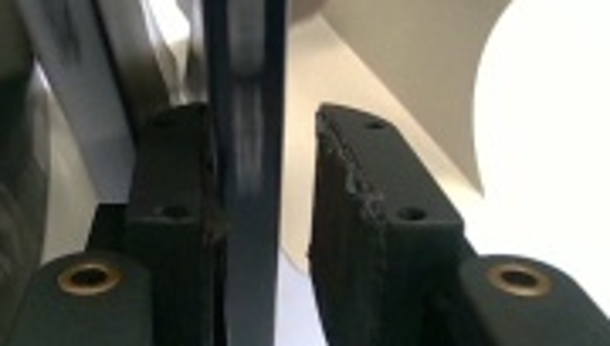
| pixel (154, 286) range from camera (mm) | 81 |
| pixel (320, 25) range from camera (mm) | 356 |
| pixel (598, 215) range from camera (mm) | 307 |
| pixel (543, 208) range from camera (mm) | 306 |
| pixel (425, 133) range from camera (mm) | 320 |
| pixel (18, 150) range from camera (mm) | 248 |
